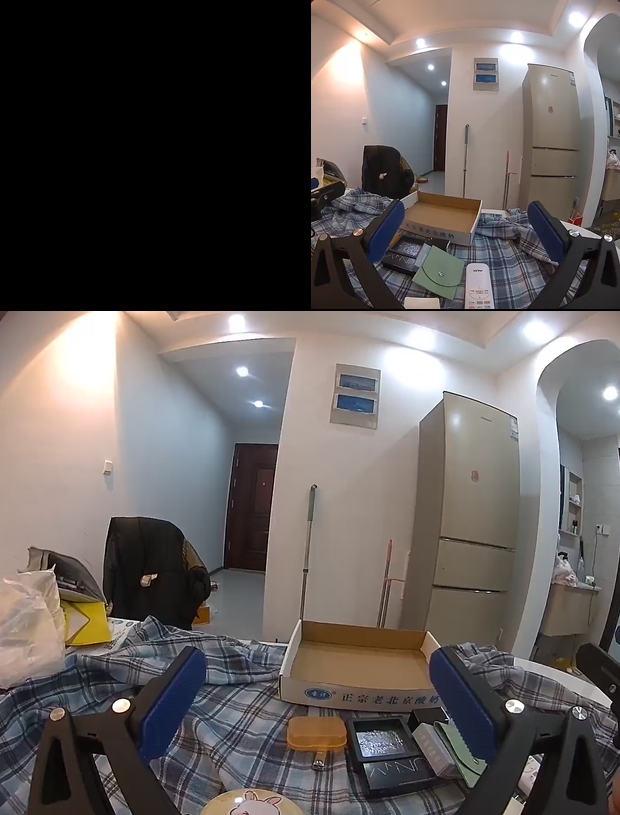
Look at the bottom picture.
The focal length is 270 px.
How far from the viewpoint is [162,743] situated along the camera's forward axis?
0.198 ft

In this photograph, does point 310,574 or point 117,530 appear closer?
point 117,530

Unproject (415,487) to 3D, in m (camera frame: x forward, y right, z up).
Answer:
(1.663, 0.700, 0.510)

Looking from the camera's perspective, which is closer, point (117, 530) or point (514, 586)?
point (117, 530)

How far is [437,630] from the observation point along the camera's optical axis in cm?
130.2

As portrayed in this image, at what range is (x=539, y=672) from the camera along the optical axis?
369 millimetres

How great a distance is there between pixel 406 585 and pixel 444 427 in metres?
1.02

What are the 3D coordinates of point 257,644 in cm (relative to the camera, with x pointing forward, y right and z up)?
(44.5, -9.1, -13.9)

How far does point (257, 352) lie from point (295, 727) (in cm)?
253.5

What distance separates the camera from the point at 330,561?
68.78 inches

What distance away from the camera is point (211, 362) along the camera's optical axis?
77.65 inches

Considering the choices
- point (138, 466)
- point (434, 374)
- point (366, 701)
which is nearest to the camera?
point (366, 701)

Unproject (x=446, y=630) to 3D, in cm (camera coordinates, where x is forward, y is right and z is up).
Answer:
(129.8, 74.3, -36.4)

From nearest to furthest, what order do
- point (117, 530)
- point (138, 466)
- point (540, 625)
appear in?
point (117, 530)
point (540, 625)
point (138, 466)

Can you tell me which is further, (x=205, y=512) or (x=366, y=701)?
(x=205, y=512)

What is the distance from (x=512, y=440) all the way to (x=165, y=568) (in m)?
2.07

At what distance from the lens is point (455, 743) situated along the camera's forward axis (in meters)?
0.19

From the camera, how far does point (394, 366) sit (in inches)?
60.44

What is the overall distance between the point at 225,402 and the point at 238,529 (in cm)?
209.2

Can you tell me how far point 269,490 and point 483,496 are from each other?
3.54 metres

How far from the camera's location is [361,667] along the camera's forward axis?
15.48 inches

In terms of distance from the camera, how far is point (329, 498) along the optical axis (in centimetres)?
170.5

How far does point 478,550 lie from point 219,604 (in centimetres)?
242.4
